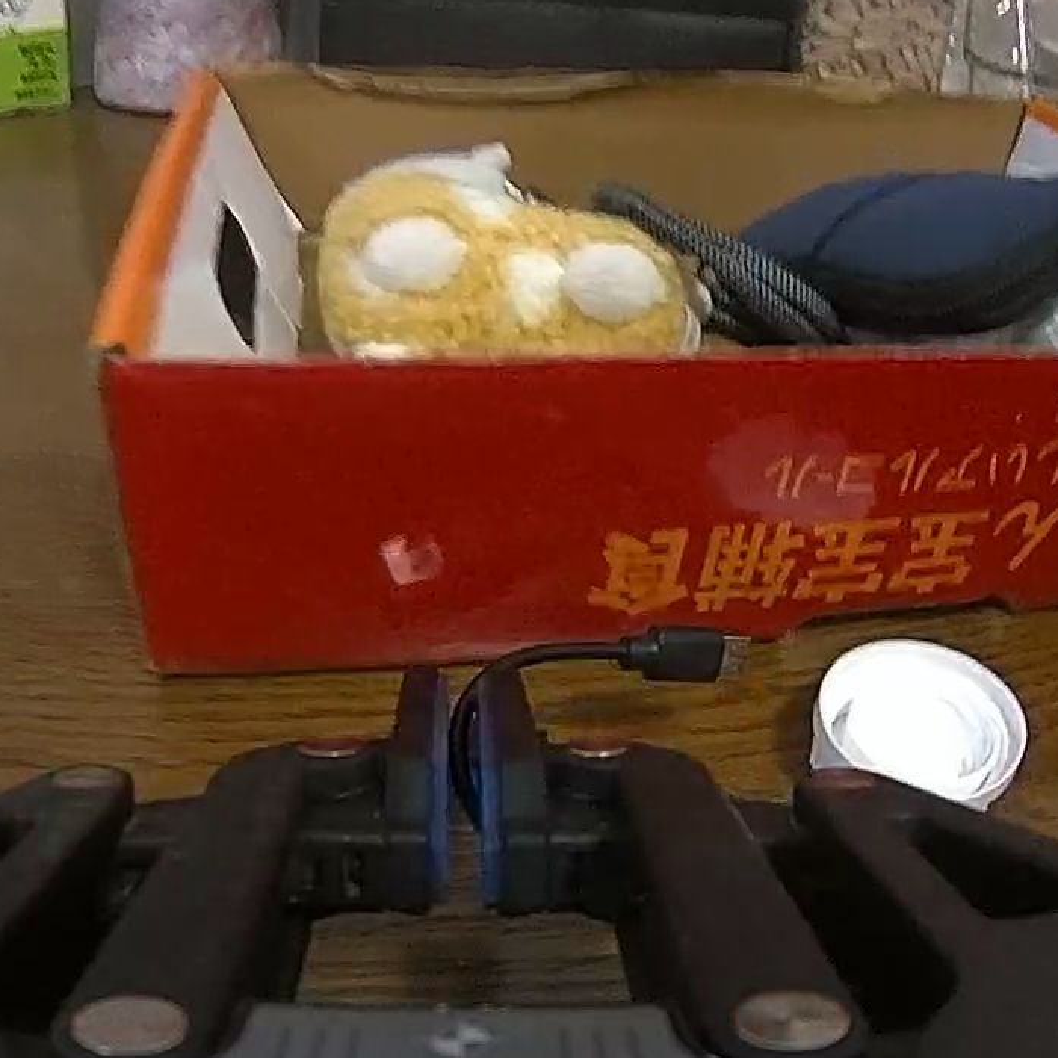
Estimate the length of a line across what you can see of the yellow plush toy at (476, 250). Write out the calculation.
Physical span ≈ 9.0 cm
Endpoints: (319, 253), (660, 248)
Span in the image = √((660 - 319)² + (253 - 248)²) = 341 px
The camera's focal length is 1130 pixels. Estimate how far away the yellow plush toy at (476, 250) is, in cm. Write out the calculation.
Distance = focal length · physical span / span in the image = 1130 · 9.0 / 341 = 29.8 cm
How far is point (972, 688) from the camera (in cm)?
19.8
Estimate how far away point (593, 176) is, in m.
0.408
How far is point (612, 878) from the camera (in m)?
0.096
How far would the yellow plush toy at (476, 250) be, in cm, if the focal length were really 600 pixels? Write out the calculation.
Distance = focal length · physical span / span in the image = 600 · 9.0 / 341 = 15.8 cm
